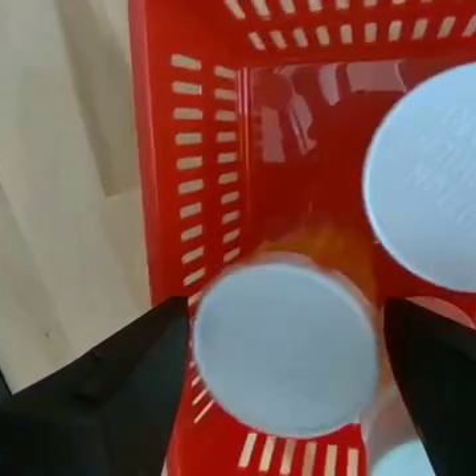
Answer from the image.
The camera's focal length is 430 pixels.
Would the gripper fingertips overshoot the basket at pixel (258, 113) given a forward move of 16 centimetres? Reply YES or NO.
YES.

Based on this camera view, which vertical direction (up or down) moves the gripper toward the basket at pixel (258, 113)?
Up.

